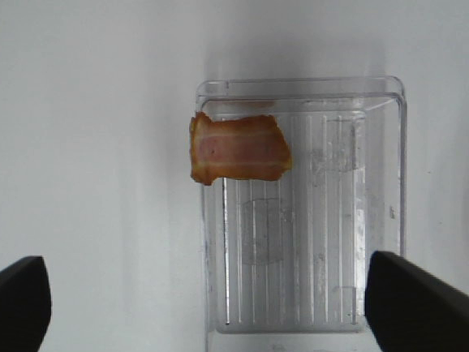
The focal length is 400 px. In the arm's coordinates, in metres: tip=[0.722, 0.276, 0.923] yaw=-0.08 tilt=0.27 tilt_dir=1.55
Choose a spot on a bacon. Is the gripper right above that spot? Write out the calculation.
Bacon: pixel (246, 148)
Where the gripper would land: (206, 194)
Offset right in the image ≈ 0.030 m
Offset up in the image ≈ 0.037 m
Image right, in the arm's axes = (cos(yaw), sin(yaw)) = (cos(-0.08), sin(-0.08)) = (0.997, -0.080)
Image up, in the arm's axes = (-sin(yaw), cos(yaw)) = (0.080, 0.997)
Move = offset right × image right + offset up × image up = 0.030 × (0.997, -0.080) + 0.037 × (0.080, 0.997) = (0.033, 0.034) m
Goal = tip + move = (0.722, 0.276) + (0.033, 0.034) = (0.755, 0.310) m
Distance to move = √(0.033² + 0.034²) = 0.047 m
Lined up (within 0.02 m)? 0.047 ≥ 0.02, so no
